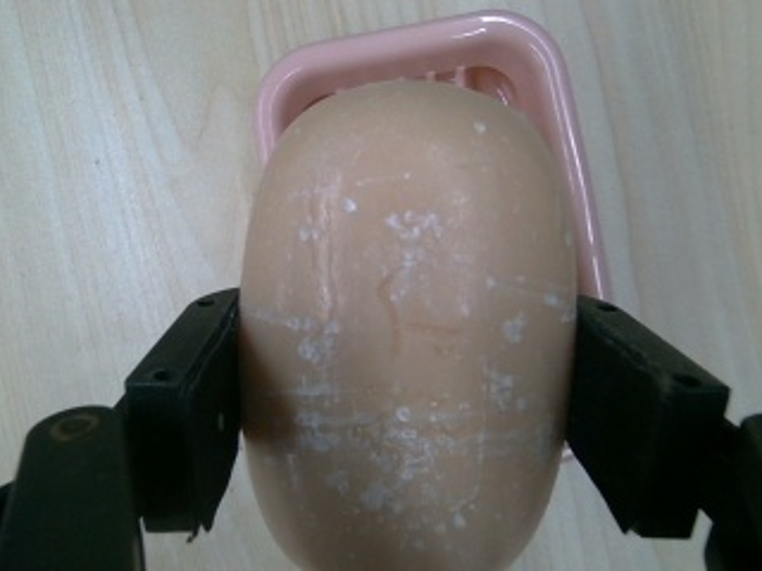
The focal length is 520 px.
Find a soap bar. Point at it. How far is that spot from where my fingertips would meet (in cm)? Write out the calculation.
Where the fingertips would meet: at (387, 315), depth ≈ 11.2 cm
Soap bar: at (408, 293), depth ≈ 7.0 cm
Ahead = object depth − fingertip depth = 7.0 − 11.2 = -4.2 cm
Right of the fingertips ≈ 0.0 cm
Down from the fingertips ≈ -0.5 cm
Distance = √(ahead² + right² + down²) = √((-4.2)² + 0.0² + (-0.5)²) = 4.2 cm
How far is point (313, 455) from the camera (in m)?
0.075
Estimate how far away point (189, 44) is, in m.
0.170
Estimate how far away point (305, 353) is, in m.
0.074
